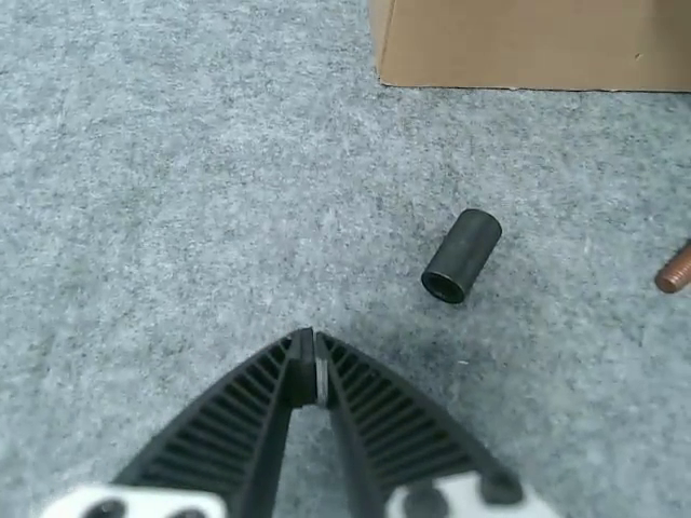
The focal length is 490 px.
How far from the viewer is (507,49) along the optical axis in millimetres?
218

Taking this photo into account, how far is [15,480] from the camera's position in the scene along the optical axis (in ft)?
0.49

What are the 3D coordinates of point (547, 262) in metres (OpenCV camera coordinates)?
(0.083, 0.001, 0.198)

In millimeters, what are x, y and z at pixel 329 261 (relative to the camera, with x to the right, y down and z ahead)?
(-5, 1, 191)

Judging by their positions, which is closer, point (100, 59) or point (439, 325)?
point (439, 325)

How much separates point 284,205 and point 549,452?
0.13 m

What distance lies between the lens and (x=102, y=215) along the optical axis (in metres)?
0.19

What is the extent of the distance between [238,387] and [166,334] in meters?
0.08

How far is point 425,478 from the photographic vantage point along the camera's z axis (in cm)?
7.7

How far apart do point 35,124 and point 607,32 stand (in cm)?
25.0

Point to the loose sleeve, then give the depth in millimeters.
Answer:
[463,256], 178 millimeters

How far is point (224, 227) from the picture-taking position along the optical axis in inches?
7.61

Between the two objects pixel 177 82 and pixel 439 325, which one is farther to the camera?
pixel 177 82

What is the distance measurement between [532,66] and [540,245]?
0.290 feet

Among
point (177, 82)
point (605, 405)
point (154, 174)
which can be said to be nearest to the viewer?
point (605, 405)

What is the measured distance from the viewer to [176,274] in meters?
0.18

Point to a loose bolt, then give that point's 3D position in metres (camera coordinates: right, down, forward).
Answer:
[675,269], at (0.131, 0.004, 0.193)

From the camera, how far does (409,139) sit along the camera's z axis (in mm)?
222

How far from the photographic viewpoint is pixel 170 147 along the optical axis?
0.21 meters
